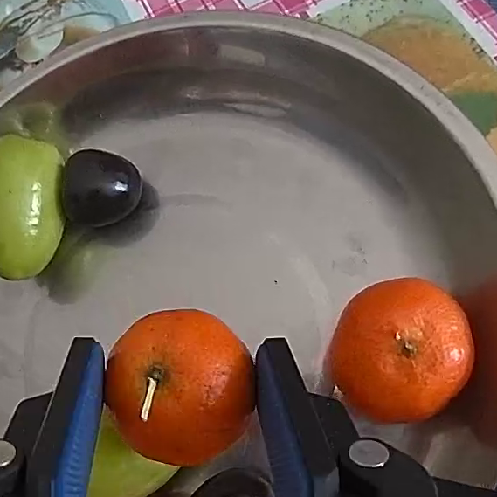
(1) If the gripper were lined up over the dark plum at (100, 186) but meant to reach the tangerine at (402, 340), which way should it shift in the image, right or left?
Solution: right
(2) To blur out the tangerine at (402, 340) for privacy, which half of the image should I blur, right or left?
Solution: right
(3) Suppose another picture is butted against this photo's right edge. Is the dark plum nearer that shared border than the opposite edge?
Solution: no
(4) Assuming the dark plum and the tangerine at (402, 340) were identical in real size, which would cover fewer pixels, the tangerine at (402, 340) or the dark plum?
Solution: the dark plum
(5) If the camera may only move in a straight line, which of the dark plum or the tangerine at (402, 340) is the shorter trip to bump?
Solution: the tangerine
